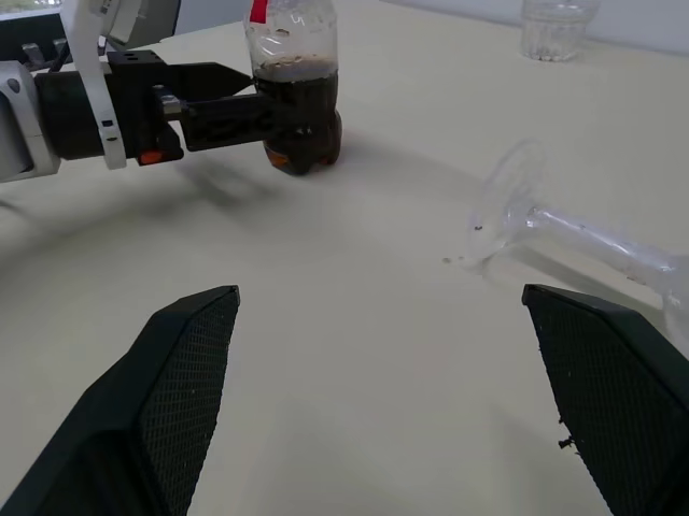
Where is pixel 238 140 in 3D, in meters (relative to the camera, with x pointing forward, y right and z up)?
(0.273, -0.065, 0.077)

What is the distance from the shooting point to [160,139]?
0.27m

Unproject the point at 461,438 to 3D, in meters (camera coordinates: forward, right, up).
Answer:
(0.155, 0.045, -0.067)

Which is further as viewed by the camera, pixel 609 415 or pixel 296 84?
pixel 296 84

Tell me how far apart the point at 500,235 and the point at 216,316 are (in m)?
0.21

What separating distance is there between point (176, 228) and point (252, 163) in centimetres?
9.2

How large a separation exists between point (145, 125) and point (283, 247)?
0.371 feet

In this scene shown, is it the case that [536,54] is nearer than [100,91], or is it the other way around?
[100,91]

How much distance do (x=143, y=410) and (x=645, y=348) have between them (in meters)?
0.08

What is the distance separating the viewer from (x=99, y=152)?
10.09 inches

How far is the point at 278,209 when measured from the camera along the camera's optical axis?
28.9 centimetres

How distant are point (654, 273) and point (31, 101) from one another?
1.038 feet

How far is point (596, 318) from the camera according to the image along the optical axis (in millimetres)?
75

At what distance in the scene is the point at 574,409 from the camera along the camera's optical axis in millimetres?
81

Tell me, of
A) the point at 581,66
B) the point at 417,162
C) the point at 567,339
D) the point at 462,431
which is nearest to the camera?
the point at 567,339

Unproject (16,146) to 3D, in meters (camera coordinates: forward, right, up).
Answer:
(0.229, -0.177, 0.061)

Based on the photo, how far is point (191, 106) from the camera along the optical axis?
0.800 ft

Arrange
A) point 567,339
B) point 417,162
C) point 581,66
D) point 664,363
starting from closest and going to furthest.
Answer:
point 664,363, point 567,339, point 417,162, point 581,66

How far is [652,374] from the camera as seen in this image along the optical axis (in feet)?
0.20

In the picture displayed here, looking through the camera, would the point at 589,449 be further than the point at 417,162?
No

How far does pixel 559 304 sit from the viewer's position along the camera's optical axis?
0.09m

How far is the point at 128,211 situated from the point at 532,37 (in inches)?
18.53

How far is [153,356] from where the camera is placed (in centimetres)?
6.6
